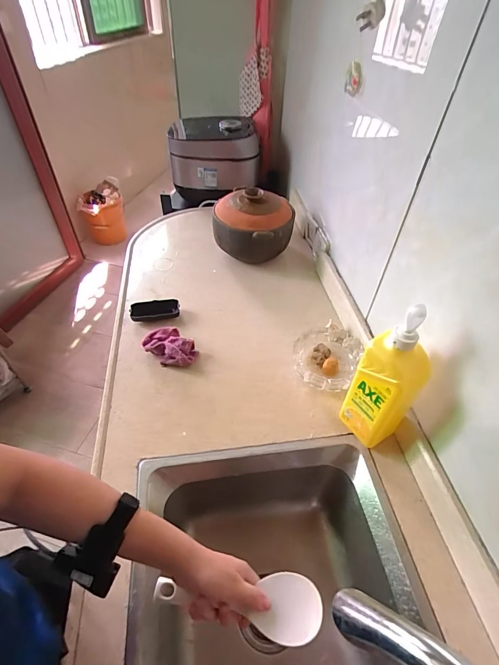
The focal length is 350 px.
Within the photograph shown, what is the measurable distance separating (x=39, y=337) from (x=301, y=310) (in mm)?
1562

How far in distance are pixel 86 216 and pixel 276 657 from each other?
2.270 metres

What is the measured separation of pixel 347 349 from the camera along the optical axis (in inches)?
29.60

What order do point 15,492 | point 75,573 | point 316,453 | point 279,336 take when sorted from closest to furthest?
point 15,492, point 75,573, point 316,453, point 279,336

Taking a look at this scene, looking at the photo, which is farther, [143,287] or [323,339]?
[143,287]

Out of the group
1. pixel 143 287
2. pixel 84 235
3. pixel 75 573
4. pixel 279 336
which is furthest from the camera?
pixel 84 235

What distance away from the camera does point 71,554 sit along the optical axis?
395mm

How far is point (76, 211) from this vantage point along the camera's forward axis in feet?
7.010

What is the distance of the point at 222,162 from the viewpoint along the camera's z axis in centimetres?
114.0

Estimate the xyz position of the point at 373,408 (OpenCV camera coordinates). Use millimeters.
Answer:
(197, 121, 559)

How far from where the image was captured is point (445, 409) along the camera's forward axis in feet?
1.756

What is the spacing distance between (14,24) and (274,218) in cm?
177.8

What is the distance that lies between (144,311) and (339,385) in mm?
456

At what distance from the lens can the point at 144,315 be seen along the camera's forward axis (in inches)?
31.37

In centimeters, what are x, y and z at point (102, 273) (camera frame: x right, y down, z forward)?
(-89.2, -35.8, 212.7)

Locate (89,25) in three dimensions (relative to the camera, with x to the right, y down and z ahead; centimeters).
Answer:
(-95.4, -183.0, 209.4)

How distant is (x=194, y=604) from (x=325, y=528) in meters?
0.371

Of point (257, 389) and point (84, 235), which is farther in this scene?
point (84, 235)

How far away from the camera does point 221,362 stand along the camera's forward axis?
74.3 centimetres

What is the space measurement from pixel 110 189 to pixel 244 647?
7.533 feet

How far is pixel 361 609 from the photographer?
0.232 m

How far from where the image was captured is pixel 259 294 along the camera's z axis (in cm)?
91.7

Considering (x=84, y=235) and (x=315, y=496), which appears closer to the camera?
(x=315, y=496)
